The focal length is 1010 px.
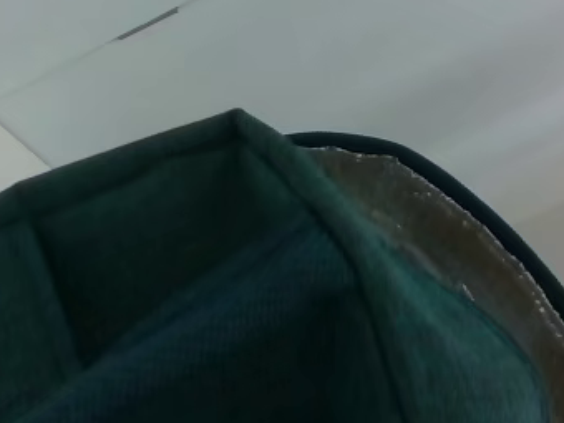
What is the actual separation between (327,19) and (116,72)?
158 mm

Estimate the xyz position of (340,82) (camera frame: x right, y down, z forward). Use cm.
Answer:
(4.8, -10.6, 83.2)

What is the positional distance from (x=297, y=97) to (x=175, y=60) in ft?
0.53

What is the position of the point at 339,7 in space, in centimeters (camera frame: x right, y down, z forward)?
(4.0, -14.4, 71.3)

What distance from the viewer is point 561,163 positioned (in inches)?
52.99

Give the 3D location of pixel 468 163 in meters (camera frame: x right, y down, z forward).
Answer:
(0.211, -0.056, 1.186)

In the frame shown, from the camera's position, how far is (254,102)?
0.80 meters

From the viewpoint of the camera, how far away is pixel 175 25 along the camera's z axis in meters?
0.64

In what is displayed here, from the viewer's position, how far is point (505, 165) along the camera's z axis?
125.3 centimetres

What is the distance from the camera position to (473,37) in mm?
858

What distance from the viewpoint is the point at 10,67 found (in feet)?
2.01

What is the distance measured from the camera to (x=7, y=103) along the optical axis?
65.0cm

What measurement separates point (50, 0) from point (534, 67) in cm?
55.8

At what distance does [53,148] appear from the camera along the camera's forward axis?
737 mm

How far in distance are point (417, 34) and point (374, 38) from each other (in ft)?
0.14

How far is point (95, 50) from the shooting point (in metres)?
0.63

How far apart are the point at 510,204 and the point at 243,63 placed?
785mm
